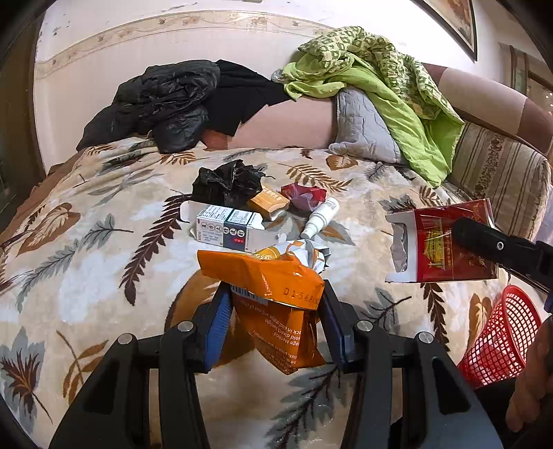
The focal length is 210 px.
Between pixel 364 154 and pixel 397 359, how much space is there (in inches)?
26.13

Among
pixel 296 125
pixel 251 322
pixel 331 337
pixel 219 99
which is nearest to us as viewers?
pixel 331 337

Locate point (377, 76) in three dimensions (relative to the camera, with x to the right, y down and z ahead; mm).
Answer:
(413, -625, 619)

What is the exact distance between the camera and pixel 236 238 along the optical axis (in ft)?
0.864

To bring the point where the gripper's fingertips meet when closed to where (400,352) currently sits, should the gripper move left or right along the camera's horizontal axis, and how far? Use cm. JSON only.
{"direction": "right", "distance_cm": 4.8}

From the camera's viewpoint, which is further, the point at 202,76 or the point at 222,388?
the point at 202,76

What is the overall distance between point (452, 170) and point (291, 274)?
0.864 metres

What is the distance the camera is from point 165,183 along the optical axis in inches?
14.12

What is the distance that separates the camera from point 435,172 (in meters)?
0.562

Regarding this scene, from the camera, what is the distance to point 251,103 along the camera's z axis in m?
0.587

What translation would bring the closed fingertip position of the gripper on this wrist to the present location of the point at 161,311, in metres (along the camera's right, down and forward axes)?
(-0.110, 0.042, 0.045)

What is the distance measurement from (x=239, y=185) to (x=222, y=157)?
278mm

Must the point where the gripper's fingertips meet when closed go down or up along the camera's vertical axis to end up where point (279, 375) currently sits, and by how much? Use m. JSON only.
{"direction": "down", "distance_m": 0.082}

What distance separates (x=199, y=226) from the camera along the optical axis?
10.42 inches

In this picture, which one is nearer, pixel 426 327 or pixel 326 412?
pixel 326 412

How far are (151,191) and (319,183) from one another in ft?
1.062

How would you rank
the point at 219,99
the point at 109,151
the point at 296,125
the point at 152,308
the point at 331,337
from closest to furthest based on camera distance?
the point at 331,337 < the point at 152,308 < the point at 109,151 < the point at 219,99 < the point at 296,125

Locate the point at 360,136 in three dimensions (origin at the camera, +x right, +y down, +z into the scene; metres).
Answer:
(0.266, -0.298, 0.583)

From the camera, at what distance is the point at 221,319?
0.092 metres

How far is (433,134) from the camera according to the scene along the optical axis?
2.033ft

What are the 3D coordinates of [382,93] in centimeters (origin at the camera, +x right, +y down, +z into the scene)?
(37.5, -48.8, 56.6)

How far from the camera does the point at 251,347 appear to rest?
16.4 cm

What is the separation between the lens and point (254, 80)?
612 millimetres

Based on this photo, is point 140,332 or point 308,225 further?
point 308,225

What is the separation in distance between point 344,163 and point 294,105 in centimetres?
27.6

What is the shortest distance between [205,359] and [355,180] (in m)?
0.479

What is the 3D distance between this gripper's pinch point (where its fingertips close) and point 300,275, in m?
0.037
